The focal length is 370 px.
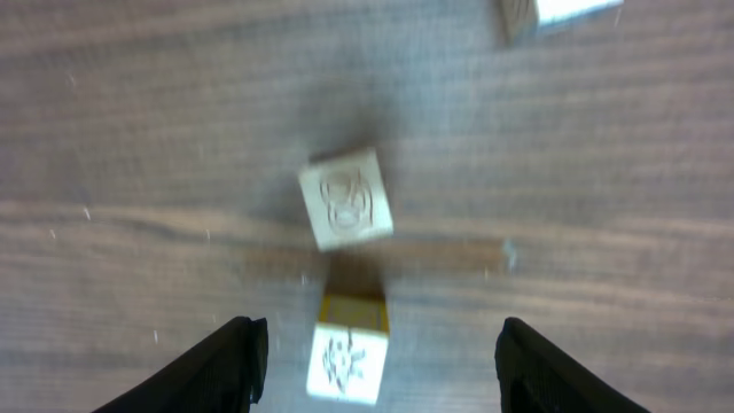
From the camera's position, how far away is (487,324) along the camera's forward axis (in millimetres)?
177

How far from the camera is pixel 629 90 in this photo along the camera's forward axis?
6.19 inches

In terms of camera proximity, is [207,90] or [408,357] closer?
[207,90]

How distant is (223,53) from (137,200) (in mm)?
76

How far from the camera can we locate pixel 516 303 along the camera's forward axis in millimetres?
175

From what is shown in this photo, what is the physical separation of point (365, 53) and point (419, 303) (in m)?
0.114

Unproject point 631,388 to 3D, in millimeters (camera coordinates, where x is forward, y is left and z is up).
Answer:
(184, -131, -90)

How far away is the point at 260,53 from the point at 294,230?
0.077 m

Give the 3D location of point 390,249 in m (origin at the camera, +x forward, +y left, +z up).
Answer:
(0.171, -0.010, -0.019)

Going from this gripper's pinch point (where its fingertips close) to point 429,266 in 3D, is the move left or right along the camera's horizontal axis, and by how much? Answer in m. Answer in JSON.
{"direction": "right", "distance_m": 0.029}

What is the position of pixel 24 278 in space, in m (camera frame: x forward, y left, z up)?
(0.173, 0.161, -0.033)

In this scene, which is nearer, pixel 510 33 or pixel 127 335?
pixel 510 33

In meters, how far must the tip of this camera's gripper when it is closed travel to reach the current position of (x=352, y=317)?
0.065

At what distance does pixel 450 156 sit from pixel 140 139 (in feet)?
0.444

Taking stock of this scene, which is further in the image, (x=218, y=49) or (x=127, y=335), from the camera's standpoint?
(x=127, y=335)

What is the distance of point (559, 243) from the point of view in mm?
170

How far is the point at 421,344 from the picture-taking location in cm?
17.9

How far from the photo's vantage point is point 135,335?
0.586 feet

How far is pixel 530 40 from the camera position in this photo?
154mm

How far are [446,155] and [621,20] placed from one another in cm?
9.0

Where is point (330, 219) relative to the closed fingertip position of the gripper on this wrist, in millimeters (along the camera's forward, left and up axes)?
(40, 13, 29)

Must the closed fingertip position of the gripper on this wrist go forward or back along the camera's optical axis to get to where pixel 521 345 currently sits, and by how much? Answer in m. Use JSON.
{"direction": "back", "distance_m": 0.017}

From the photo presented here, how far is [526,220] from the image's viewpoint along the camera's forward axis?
168 millimetres

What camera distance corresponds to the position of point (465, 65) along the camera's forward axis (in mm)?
156

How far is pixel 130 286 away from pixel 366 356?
116 mm
